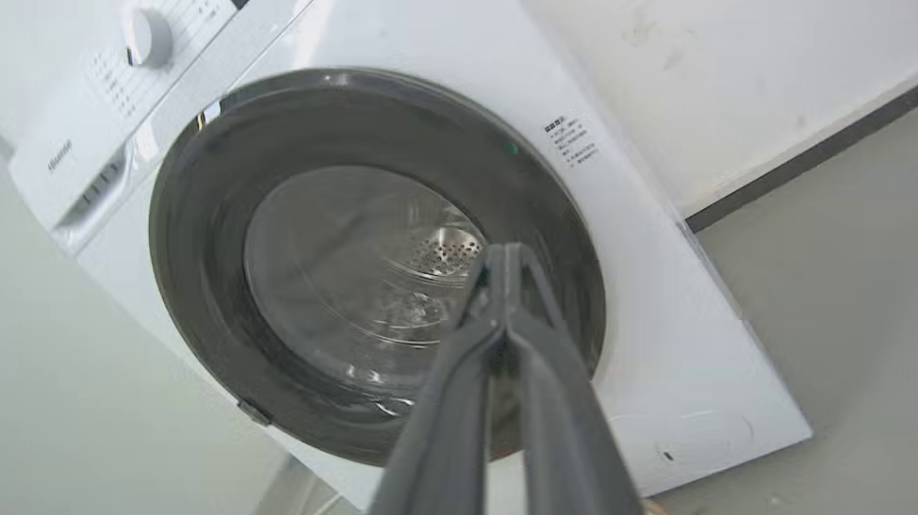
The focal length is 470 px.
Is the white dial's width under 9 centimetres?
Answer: Yep.
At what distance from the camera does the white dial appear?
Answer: About 41.2 centimetres.
